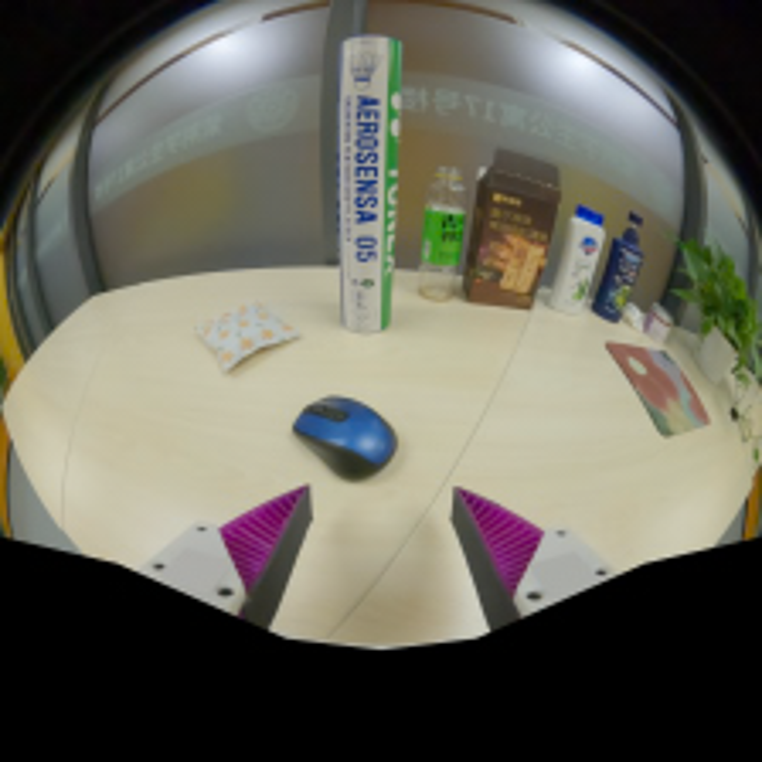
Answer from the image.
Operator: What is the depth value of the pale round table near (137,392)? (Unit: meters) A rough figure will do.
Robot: 0.29 m
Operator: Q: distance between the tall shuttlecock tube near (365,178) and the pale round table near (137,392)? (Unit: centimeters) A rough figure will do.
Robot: 37 cm
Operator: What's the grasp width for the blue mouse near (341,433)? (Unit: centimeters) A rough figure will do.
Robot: 5 cm
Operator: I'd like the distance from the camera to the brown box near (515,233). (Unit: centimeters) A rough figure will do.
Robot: 36 cm
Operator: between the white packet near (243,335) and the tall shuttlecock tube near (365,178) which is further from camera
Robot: The white packet
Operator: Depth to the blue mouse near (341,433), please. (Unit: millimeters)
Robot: 226 mm
